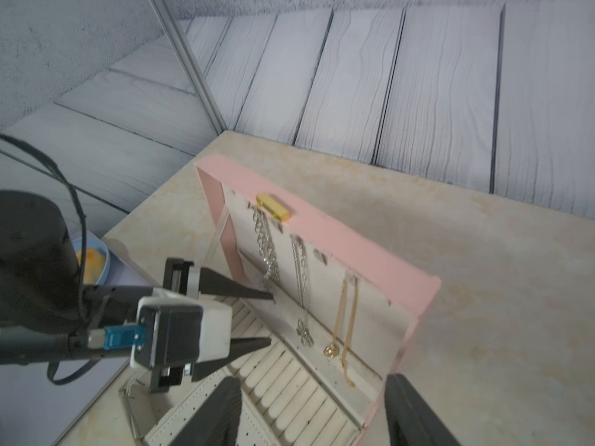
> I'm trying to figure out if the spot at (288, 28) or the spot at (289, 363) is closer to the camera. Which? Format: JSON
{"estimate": "spot at (289, 363)"}
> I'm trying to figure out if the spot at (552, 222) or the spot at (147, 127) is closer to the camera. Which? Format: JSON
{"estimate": "spot at (552, 222)"}
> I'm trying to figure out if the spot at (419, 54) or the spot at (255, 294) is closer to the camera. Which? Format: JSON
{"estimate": "spot at (255, 294)"}
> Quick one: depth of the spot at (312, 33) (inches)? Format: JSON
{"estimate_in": 18.5}
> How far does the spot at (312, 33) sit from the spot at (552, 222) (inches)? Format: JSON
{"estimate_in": 19.4}
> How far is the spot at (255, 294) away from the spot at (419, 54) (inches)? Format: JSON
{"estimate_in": 15.7}
